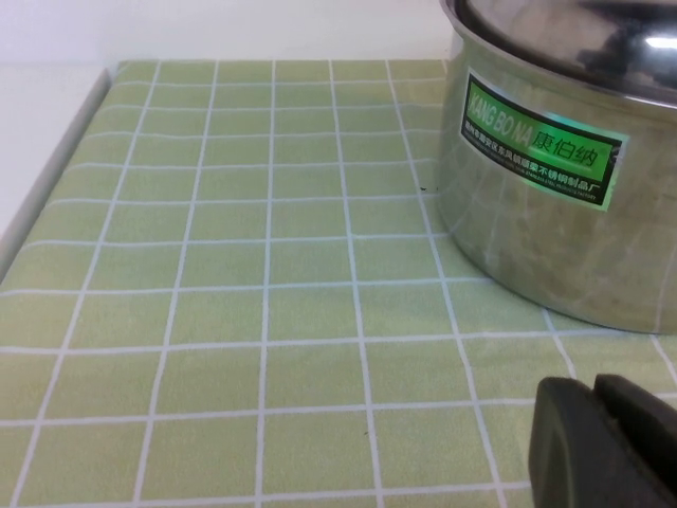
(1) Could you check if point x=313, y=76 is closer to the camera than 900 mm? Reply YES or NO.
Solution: YES.
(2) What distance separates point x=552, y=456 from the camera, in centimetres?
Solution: 9.9
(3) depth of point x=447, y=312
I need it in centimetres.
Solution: 34.6
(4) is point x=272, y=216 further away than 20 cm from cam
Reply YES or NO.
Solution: YES.
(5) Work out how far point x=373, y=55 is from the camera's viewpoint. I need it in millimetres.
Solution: 582
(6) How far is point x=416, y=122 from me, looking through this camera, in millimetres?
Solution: 503
